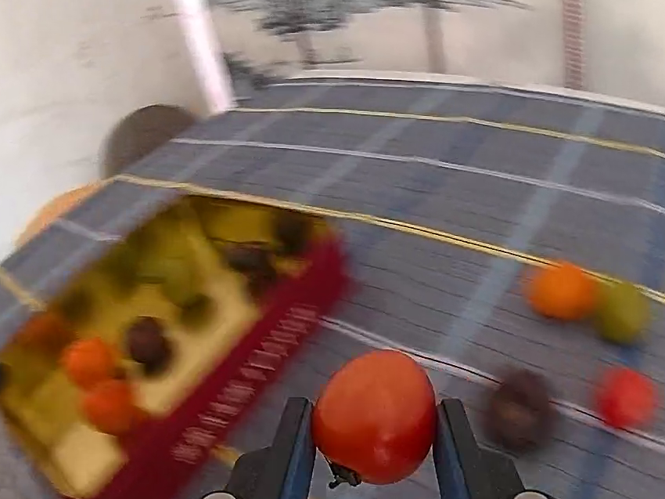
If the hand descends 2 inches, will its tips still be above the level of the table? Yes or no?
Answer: yes
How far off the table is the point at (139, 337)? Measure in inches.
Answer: ~0.8 inches
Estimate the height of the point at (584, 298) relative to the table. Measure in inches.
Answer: ~0.7 inches
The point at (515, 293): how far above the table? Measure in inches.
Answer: ~0.0 inches
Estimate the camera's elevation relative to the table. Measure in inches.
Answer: ~8.3 inches
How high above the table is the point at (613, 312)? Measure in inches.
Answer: ~0.9 inches
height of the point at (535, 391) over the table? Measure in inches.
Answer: ~1.0 inches
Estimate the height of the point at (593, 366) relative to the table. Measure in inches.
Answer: ~0.0 inches
